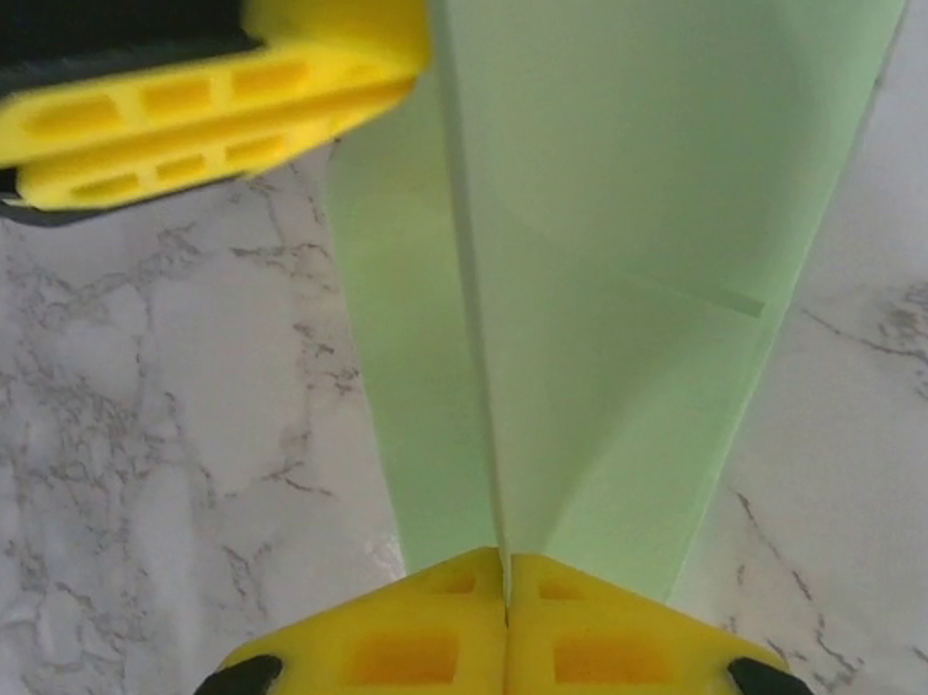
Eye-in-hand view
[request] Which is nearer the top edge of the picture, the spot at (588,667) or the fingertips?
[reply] the fingertips
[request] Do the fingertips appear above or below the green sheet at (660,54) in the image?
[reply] below
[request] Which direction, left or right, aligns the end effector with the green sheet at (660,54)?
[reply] right
